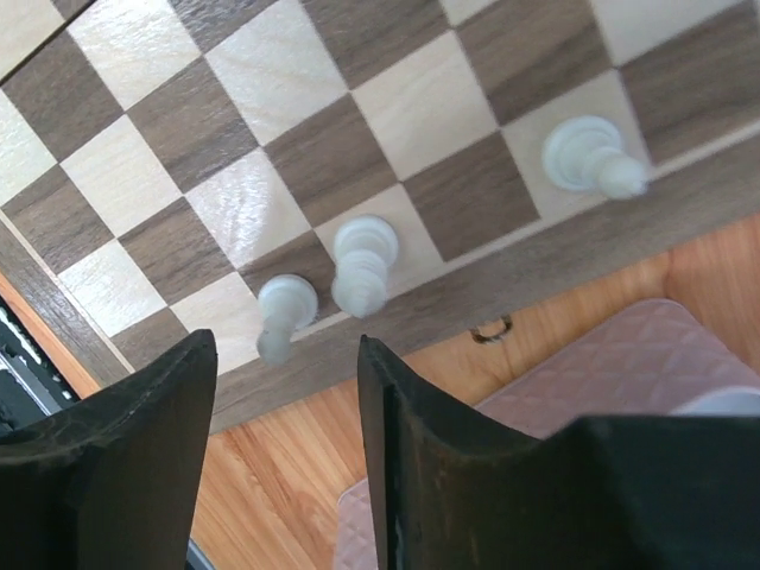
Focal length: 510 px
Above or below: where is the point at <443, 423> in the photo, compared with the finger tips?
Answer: below
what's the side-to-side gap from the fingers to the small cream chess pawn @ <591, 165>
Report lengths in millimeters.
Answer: right 74 mm
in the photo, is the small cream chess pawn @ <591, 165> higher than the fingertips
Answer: yes
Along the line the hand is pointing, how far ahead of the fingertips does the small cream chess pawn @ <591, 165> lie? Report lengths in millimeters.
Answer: 16 mm
